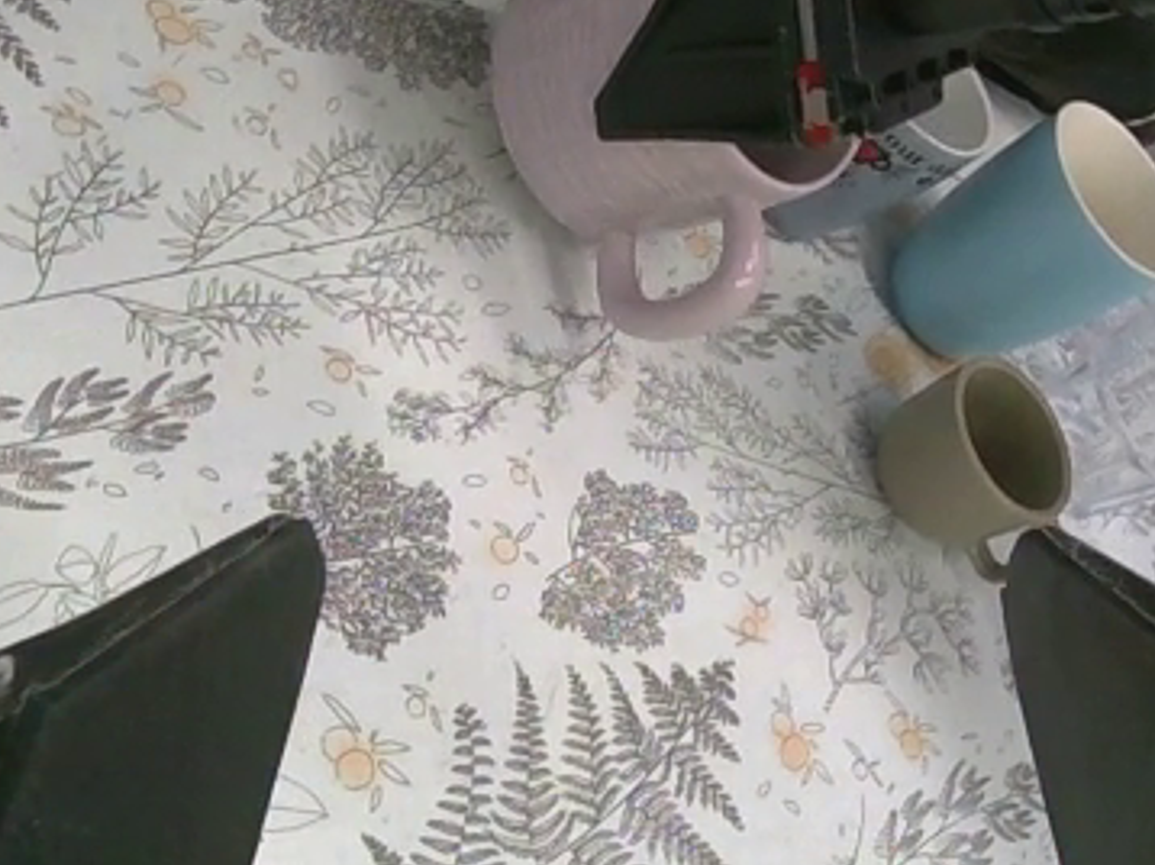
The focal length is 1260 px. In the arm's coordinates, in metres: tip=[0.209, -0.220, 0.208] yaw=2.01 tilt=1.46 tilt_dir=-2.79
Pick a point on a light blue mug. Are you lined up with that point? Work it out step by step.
Light blue mug: at (1063, 227)
Going straight down, the gripper lands at: (128, 844)
Gap right in the image ≈ 0.272 m
Gap up in the image ≈ 0.250 m
Image right, in the arm's axes = (cos(yaw), sin(yaw)) = (cos(2.01), sin(2.01)) = (-0.425, 0.905)
Image up, in the arm's axes = (-sin(yaw), cos(yaw)) = (-0.905, -0.425)
Move = gap right × image right + gap up × image up = 0.272 × (-0.425, 0.905) + 0.250 × (-0.905, -0.425) = (-0.342, 0.140) m
Goal = tip + move = (0.209, -0.220) + (-0.342, 0.140) = (-0.133, -0.080) m
Length of the move = √((-0.342)² + 0.140²) = 0.370 m
Lined up (within 0.02 m)? 0.370 ≥ 0.02, so no
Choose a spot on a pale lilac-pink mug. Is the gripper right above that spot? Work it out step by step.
Pale lilac-pink mug: at (575, 11)
Going straight down, the gripper lands at: (128, 844)
Gap right in the image ≈ 0.060 m
Gap up in the image ≈ 0.245 m
Image right, in the arm's axes = (cos(yaw), sin(yaw)) = (cos(2.01), sin(2.01)) = (-0.425, 0.905)
Image up, in the arm's axes = (-sin(yaw), cos(yaw)) = (-0.905, -0.425)
Move = gap right × image right + gap up × image up = 0.060 × (-0.425, 0.905) + 0.245 × (-0.905, -0.425) = (-0.247, -0.050) m
Goal = tip + move = (0.209, -0.220) + (-0.247, -0.050) = (-0.038, -0.270) m
Length of the move = √((-0.247)² + (-0.050)²) = 0.252 m
Lined up (within 0.02 m)? 0.252 ≥ 0.02, so no
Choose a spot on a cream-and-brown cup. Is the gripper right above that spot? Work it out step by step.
Cream-and-brown cup: at (975, 463)
Going straight down, the gripper lands at: (128, 844)
Gap right in the image ≈ 0.249 m
Gap up in the image ≈ 0.156 m
Image right, in the arm's axes = (cos(yaw), sin(yaw)) = (cos(2.01), sin(2.01)) = (-0.425, 0.905)
Image up, in the arm's axes = (-sin(yaw), cos(yaw)) = (-0.905, -0.425)
Move = gap right × image right + gap up × image up = 0.249 × (-0.425, 0.905) + 0.156 × (-0.905, -0.425) = (-0.247, 0.159) m
Goal = tip + move = (0.209, -0.220) + (-0.247, 0.159) = (-0.038, -0.061) m
Length of the move = √((-0.247)² + 0.159²) = 0.294 m
Lined up (within 0.02 m)? 0.294 ≥ 0.02, so no
